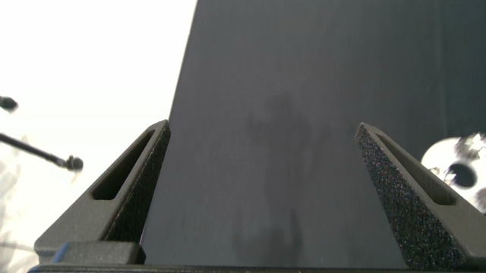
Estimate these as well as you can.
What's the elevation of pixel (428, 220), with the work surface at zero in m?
~0.426 m
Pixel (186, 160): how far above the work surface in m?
~0.000 m
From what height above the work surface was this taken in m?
~0.512 m
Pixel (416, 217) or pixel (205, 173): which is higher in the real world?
pixel (416, 217)
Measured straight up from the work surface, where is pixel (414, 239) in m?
~0.417 m
